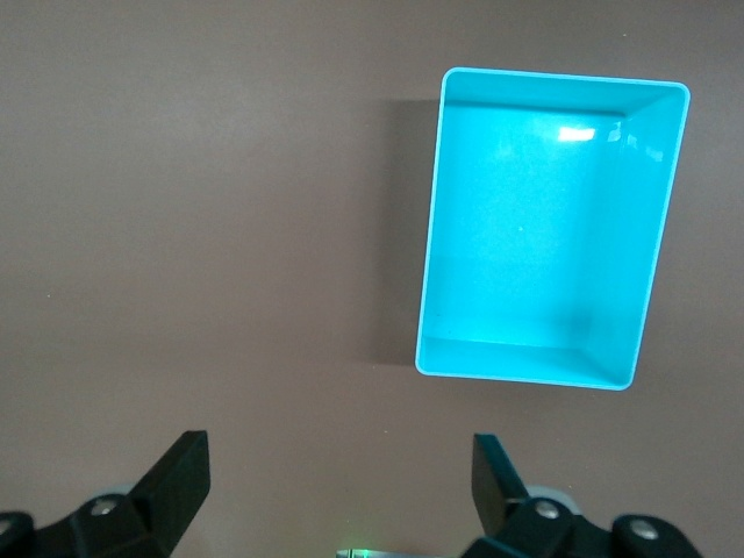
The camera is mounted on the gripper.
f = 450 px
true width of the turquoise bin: 25.1 centimeters
